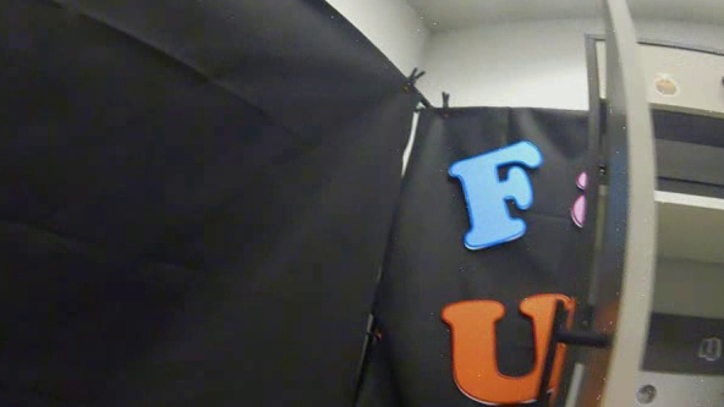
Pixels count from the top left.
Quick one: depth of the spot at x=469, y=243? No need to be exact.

1.05 meters.

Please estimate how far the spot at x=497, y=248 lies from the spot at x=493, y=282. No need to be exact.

0.11 meters.

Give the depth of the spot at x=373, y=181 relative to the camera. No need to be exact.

1.12 meters.

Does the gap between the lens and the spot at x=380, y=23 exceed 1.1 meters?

Yes.

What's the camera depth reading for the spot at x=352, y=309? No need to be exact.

1.03 meters.

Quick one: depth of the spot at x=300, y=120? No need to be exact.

0.87 meters.

